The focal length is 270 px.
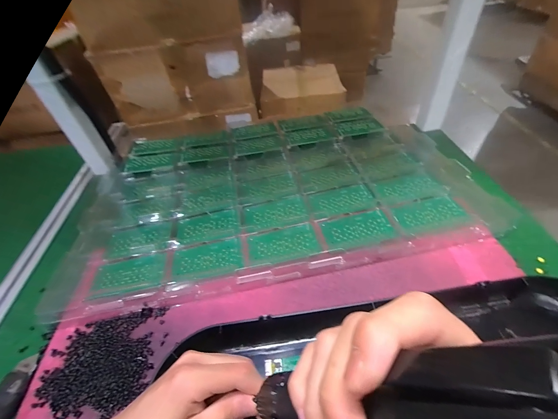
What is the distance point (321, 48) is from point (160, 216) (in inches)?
78.88

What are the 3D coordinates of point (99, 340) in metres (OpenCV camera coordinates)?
(-0.224, 0.163, 0.342)

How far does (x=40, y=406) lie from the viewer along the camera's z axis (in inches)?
12.07

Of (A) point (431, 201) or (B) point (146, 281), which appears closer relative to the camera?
(B) point (146, 281)

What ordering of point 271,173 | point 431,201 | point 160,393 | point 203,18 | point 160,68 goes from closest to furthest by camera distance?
point 160,393 → point 431,201 → point 271,173 → point 203,18 → point 160,68

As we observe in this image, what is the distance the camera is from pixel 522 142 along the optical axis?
68.90 inches

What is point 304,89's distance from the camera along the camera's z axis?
167.6 centimetres

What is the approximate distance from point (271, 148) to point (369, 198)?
0.24m

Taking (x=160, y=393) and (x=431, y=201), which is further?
(x=431, y=201)

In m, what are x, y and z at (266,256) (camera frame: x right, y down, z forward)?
(-0.019, 0.070, 0.407)

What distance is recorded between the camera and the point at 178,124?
38.70 inches

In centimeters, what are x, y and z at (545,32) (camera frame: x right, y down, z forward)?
(174.9, -116.4, 179.6)

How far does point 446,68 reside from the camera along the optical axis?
0.52 meters

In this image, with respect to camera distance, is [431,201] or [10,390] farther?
[431,201]

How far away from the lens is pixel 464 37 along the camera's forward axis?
0.48m

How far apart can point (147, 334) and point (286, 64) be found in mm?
2052

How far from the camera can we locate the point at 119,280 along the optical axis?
39.9cm

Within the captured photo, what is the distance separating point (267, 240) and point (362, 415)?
330mm

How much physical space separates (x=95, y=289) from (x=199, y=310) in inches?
6.07

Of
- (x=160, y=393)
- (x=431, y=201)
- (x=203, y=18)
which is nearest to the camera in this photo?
(x=160, y=393)

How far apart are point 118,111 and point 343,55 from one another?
5.621 ft

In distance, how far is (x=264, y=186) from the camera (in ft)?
1.71

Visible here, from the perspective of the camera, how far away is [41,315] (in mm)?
382
